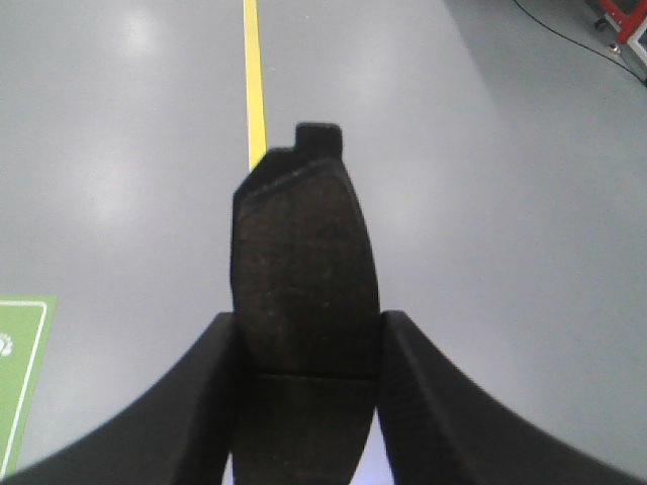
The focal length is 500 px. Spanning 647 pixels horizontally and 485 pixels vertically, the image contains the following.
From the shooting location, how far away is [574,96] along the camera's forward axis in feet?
7.308

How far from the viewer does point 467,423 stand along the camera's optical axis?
7.6 cm

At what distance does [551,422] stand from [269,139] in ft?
3.651

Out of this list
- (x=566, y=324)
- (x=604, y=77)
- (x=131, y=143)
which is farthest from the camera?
(x=604, y=77)

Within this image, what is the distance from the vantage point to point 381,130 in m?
1.792

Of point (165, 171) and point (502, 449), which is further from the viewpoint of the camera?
point (165, 171)

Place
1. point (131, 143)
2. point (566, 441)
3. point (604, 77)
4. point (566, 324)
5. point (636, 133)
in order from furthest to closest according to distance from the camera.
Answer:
1. point (604, 77)
2. point (636, 133)
3. point (131, 143)
4. point (566, 324)
5. point (566, 441)

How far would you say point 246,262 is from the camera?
0.114 meters

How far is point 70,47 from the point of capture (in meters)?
1.752

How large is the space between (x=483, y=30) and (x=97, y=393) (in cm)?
232.1

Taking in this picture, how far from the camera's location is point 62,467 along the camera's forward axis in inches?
2.58

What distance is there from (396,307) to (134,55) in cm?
127.2

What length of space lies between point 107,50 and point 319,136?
6.245 ft

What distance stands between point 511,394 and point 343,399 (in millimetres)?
1265

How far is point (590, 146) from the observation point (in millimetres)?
1997

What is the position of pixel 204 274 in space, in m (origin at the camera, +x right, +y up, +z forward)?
(-0.263, -0.133, 1.258)

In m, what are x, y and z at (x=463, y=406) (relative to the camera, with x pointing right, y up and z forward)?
(0.025, -0.030, 0.081)

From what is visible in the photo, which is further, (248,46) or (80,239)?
(248,46)

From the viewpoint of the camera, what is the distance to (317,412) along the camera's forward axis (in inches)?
4.70

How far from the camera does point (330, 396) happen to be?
0.119m

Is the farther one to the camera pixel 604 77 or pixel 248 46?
pixel 604 77

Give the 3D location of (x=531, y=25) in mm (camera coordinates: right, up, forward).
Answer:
(1154, 1021, 2608)

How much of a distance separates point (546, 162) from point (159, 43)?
1505 millimetres
